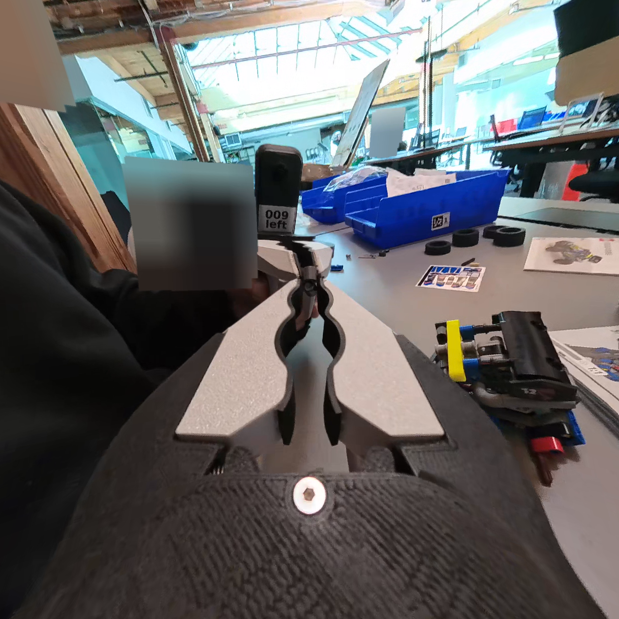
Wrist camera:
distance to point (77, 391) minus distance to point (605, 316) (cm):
-5.6
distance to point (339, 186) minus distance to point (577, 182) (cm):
-100.9
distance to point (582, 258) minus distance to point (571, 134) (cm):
-105.7
